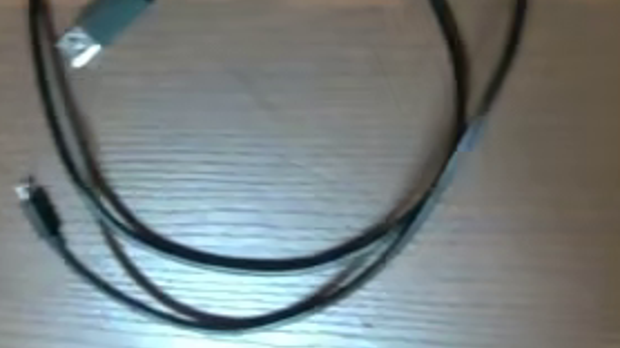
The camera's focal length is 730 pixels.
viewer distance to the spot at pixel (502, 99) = 278 millimetres
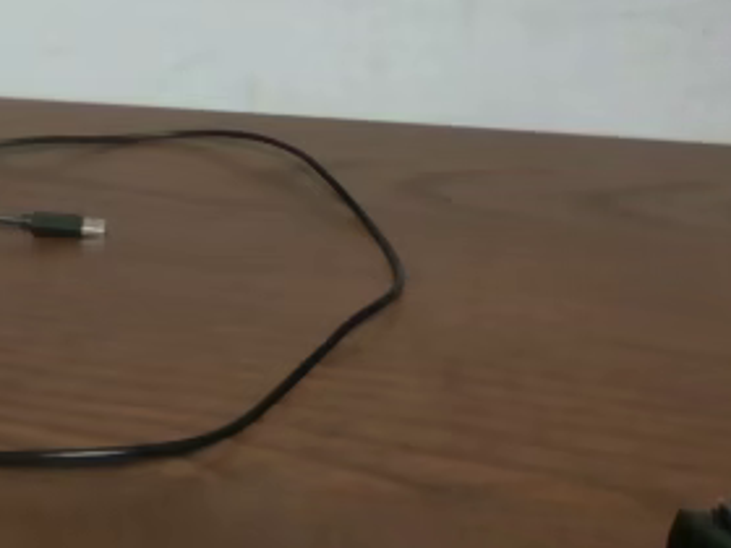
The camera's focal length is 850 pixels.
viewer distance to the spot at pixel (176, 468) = 321 millimetres
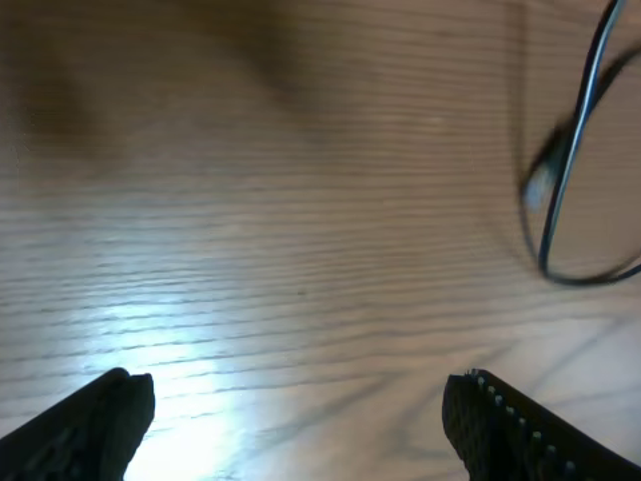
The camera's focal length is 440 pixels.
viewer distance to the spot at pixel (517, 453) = 75 millimetres
